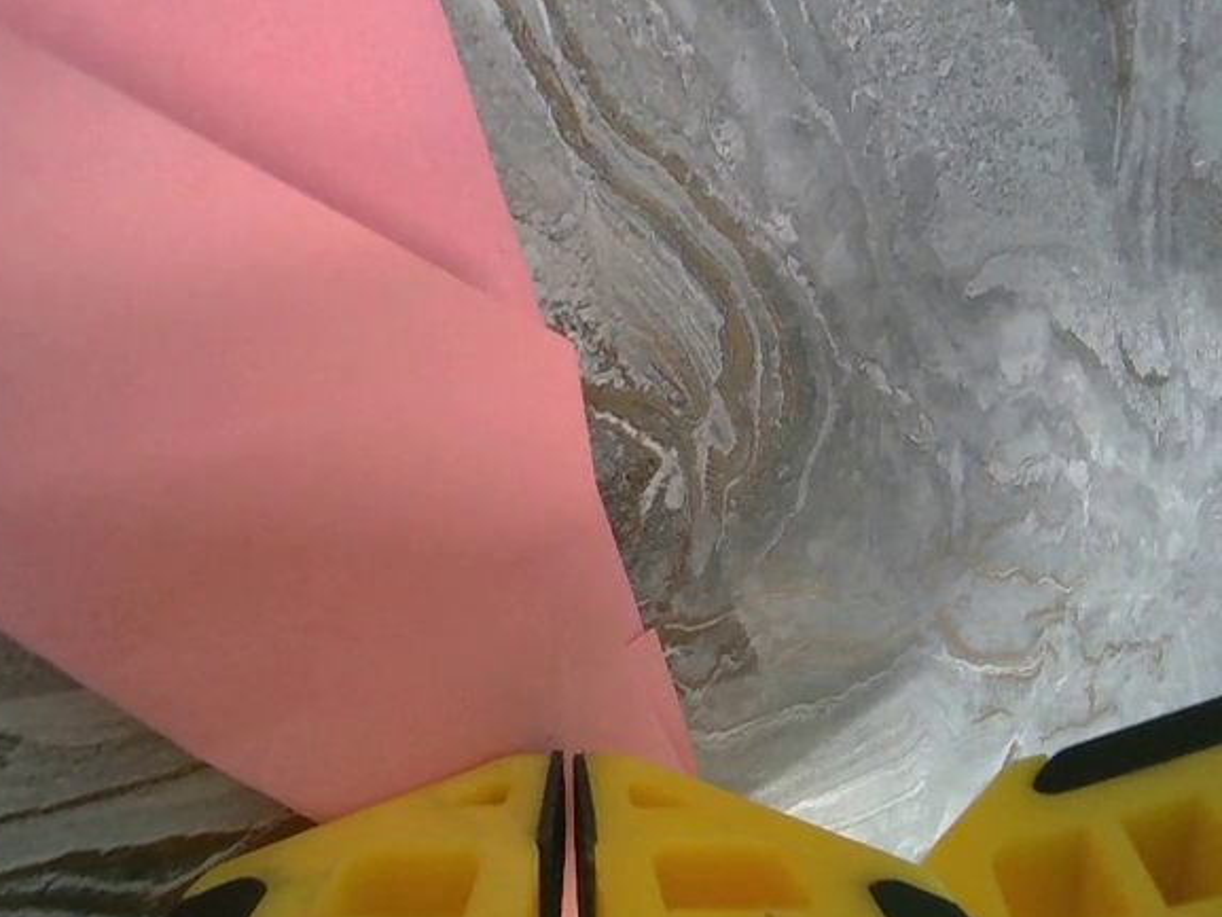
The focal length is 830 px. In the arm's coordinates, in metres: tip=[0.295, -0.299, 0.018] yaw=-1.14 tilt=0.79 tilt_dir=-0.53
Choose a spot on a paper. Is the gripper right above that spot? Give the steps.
Paper: pixel (248, 443)
Going straight down, the gripper lands at: (539, 785)
Offset right in the image ≈ -0.036 m
Offset up in the image ≈ 0.039 m
Image right, in the arm's axes = (cos(yaw), sin(yaw)) = (cos(-1.14), sin(-1.14)) = (0.418, -0.909)
Image up, in the arm's axes = (-sin(yaw), cos(yaw)) = (0.909, 0.418)
Move = offset right * image right + offset up * image up = -0.036 * (0.418, -0.909) + 0.039 * (0.909, 0.418) = (0.020, 0.049) m
Goal = tip + move = (0.295, -0.299) + (0.020, 0.049) = (0.315, -0.250) m
Distance to move = sqrt(0.020^2 + 0.049^2) = 0.053 m
Lined up (within 0.02 m)? 0.053 >= 0.02, so no
